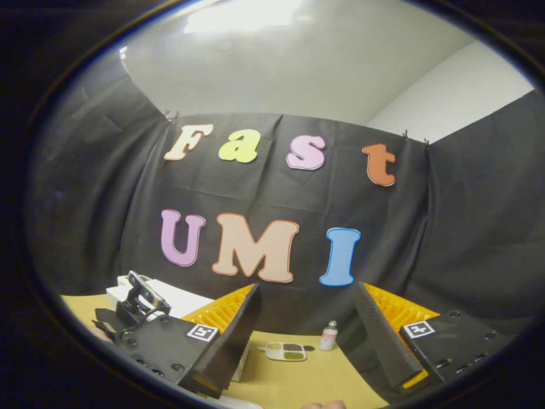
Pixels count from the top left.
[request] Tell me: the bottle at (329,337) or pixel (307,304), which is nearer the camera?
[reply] bottle at (329,337)
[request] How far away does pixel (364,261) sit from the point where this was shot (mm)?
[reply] 755
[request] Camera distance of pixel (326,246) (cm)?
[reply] 78
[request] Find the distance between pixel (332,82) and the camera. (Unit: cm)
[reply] 127
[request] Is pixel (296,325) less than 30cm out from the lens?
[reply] No
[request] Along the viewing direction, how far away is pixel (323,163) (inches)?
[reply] 34
